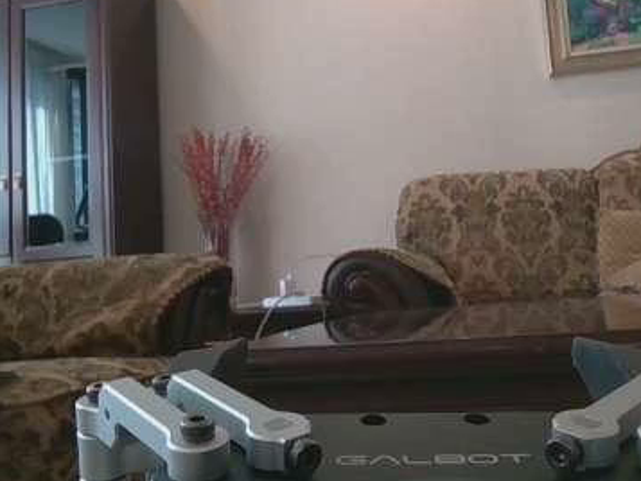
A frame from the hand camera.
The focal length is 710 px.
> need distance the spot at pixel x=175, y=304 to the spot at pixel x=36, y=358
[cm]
32.8 centimeters.
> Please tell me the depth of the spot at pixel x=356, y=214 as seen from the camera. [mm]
3024 millimeters.
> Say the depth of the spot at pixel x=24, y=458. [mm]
1080 millimeters.
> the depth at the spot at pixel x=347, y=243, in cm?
299.4 centimeters.
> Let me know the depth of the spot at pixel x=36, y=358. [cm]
162.7 centimeters.
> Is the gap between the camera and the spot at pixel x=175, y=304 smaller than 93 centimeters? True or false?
False.
